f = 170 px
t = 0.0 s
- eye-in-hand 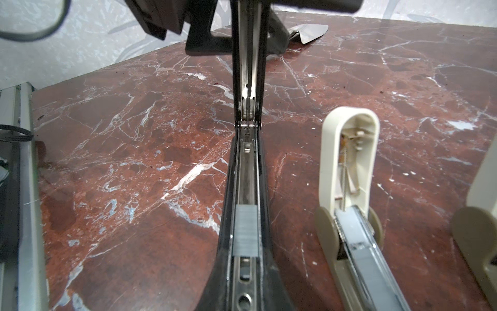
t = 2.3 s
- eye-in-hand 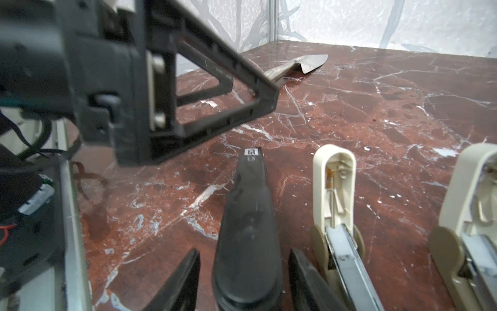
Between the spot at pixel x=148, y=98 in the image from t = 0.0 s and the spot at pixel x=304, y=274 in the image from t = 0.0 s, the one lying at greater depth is the spot at pixel x=148, y=98 in the image from t = 0.0 s.
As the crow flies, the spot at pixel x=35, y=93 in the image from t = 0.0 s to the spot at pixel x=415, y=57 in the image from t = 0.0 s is 26.1 inches.
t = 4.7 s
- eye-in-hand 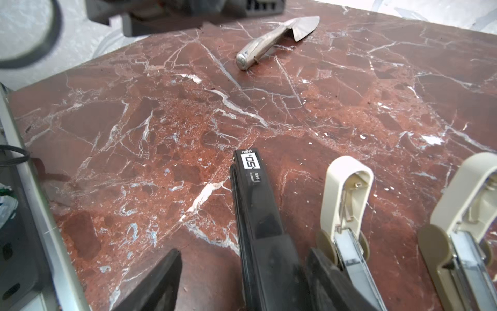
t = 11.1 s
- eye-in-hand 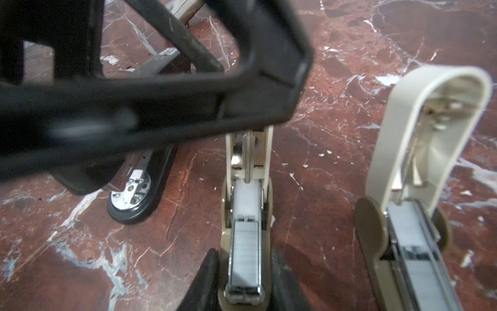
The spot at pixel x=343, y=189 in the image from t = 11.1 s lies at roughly 4.5 inches from the camera.
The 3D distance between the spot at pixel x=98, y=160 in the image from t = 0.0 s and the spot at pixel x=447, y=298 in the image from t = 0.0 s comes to 11.3 inches.
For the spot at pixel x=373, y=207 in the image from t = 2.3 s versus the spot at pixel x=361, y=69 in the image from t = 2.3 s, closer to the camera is the spot at pixel x=373, y=207 in the image from t = 2.3 s.
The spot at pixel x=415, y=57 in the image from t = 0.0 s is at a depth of 11.0 inches.
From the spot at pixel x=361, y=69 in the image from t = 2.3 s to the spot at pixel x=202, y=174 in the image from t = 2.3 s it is 16.2 inches.
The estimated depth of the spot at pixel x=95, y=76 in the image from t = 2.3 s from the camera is 3.0 inches.
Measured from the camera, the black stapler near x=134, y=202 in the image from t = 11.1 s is 4.7 inches away.
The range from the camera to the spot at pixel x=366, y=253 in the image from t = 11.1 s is 3.6 inches.
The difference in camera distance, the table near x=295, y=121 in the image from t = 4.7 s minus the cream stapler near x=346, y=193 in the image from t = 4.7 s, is 4.3 inches.
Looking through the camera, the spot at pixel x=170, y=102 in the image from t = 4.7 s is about 10.5 inches away.
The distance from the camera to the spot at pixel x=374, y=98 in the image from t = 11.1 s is 5.8 inches.
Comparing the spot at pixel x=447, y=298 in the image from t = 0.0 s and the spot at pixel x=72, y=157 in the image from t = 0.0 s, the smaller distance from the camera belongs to the spot at pixel x=447, y=298 in the image from t = 0.0 s.
